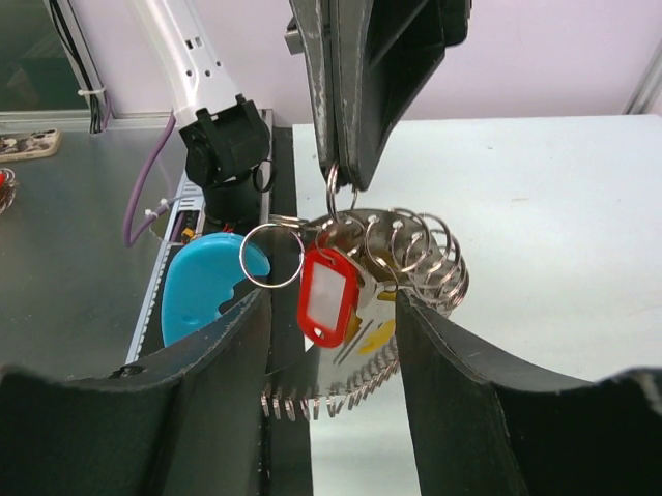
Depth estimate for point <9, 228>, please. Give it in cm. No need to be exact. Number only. 51
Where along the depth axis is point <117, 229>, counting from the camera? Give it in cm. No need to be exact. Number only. 51
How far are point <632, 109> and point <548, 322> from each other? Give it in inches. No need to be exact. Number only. 26
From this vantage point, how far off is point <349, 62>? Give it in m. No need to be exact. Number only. 0.12
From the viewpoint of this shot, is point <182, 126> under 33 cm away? no
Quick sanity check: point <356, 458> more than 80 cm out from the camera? no
